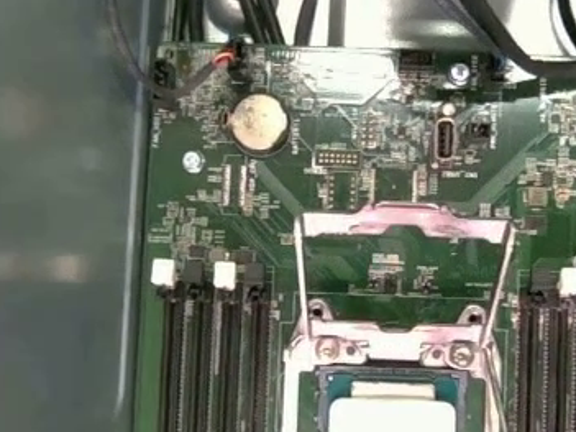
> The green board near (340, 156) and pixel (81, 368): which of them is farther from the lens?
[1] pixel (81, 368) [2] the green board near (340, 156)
2
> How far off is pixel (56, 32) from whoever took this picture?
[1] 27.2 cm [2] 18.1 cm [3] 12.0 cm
2
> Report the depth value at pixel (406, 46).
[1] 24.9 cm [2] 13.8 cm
1
